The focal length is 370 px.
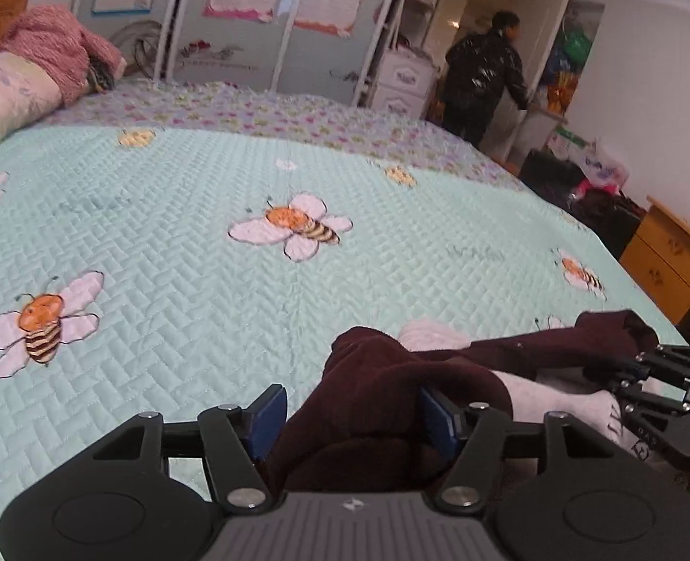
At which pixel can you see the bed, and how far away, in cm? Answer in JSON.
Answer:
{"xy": [203, 246], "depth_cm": 38.5}

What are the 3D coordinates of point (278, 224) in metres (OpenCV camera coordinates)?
(-0.086, -0.073, 0.467)

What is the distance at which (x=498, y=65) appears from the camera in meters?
1.769

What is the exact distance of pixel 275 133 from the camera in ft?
2.722

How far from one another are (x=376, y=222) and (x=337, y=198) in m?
0.083

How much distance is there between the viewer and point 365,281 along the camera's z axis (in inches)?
16.22

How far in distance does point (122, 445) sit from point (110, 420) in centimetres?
17.3

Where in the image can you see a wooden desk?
(672,260)

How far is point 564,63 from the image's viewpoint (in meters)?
1.985

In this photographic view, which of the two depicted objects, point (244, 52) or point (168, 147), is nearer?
point (168, 147)

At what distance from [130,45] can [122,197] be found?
6.636 ft

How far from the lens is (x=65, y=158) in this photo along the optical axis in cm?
49.3

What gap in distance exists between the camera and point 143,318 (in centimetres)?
28.2

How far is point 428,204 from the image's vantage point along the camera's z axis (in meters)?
0.680

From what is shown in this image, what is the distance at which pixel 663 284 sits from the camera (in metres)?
1.024

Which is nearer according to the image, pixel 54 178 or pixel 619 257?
pixel 54 178

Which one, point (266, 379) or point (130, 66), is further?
point (130, 66)

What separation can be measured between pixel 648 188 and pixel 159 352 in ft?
7.482

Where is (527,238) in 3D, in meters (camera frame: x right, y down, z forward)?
(0.384, -0.094, 0.699)
